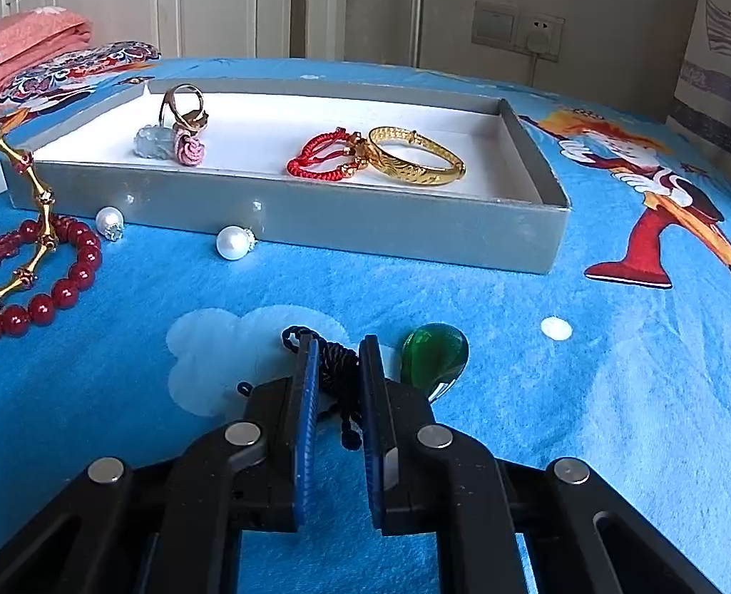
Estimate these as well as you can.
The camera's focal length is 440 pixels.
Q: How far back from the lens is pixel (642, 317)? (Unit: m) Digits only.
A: 0.162
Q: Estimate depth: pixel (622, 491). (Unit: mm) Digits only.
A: 103
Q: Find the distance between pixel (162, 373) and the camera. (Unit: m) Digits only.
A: 0.128
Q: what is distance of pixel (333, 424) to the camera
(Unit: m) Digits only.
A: 0.121
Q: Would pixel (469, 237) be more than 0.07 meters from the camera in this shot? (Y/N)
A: Y
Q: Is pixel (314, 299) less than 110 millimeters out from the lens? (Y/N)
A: N
